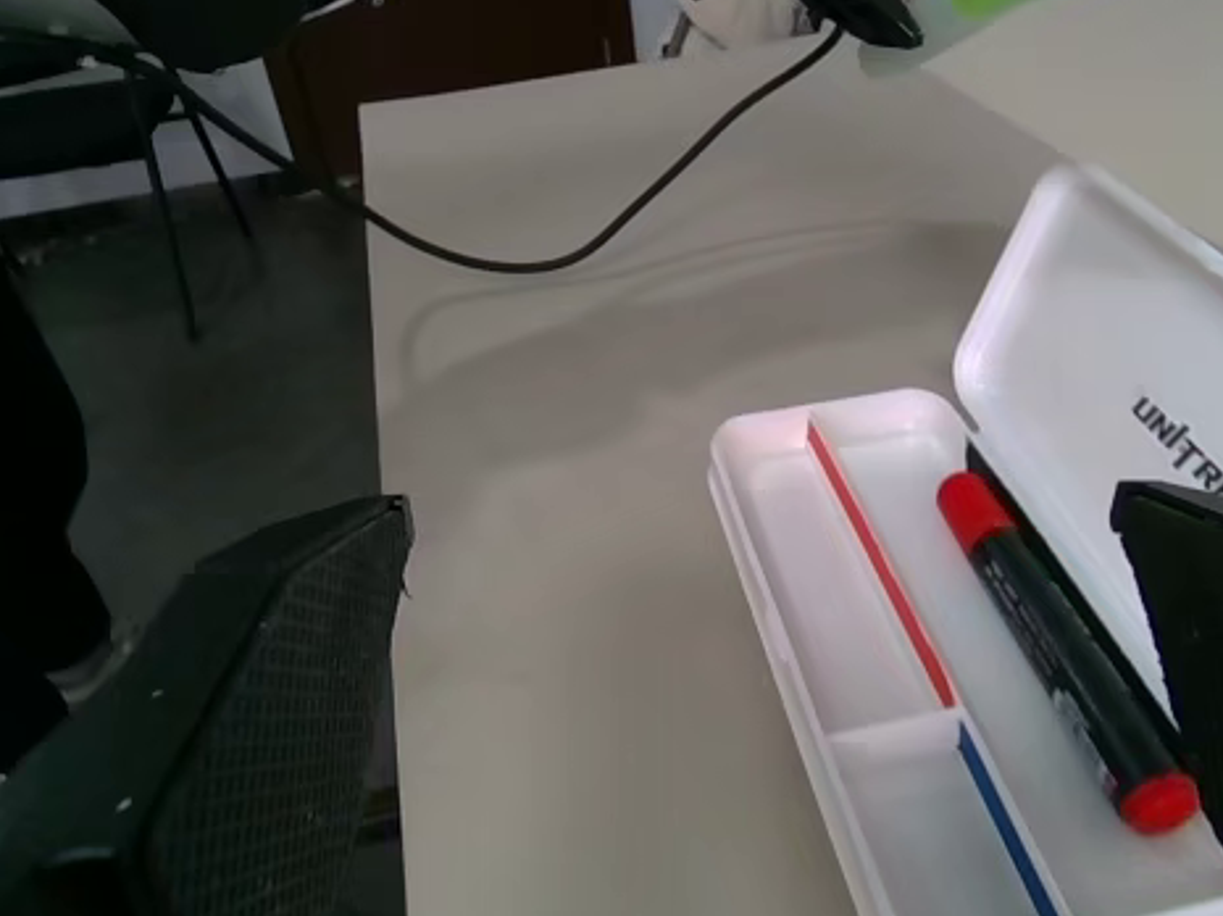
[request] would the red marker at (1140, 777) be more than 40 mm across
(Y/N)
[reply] N
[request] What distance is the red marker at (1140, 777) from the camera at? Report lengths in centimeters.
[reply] The camera is 23.7 cm from the red marker at (1140, 777).
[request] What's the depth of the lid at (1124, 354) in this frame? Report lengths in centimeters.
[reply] Approximately 29.0 cm.
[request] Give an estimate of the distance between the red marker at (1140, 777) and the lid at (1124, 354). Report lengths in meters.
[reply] Best guess: 0.117 m.
